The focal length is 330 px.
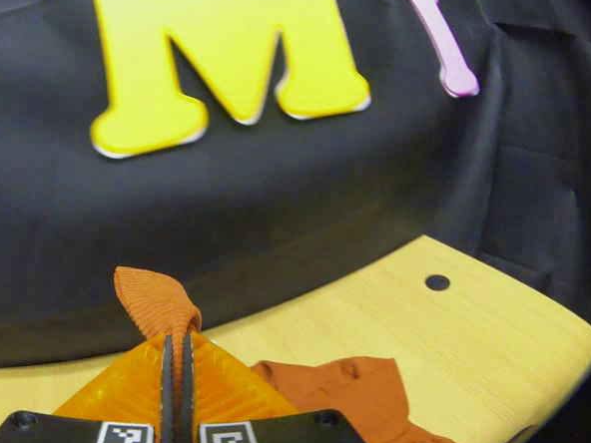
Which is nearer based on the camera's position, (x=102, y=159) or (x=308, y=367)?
(x=102, y=159)

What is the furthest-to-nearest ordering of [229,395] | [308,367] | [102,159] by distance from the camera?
1. [308,367]
2. [102,159]
3. [229,395]

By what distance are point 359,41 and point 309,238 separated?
1.023 feet

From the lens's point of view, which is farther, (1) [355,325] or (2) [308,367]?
(1) [355,325]

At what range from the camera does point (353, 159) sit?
1.342ft

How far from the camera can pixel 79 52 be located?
0.200 meters

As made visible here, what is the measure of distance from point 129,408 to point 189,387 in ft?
0.074

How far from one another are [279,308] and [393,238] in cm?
26.3

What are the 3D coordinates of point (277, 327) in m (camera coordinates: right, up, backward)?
(-0.020, -0.190, -0.485)

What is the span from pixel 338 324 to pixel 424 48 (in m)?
0.525

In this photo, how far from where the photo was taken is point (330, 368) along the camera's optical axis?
0.402 metres

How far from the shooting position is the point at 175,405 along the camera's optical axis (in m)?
0.080

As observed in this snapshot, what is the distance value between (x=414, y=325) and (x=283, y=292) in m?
0.226

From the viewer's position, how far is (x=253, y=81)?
0.302 meters

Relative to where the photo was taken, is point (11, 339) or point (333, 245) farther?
point (333, 245)

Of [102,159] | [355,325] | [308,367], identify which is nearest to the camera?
[102,159]

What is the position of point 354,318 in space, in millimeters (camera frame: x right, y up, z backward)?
(104, -172, -489)

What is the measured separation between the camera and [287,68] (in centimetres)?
31.9

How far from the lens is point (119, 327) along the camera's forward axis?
34.6 centimetres

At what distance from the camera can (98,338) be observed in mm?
339

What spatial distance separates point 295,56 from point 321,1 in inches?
4.34

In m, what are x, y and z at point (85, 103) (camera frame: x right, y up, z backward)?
(-0.179, 0.123, -0.220)

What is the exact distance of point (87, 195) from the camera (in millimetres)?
248
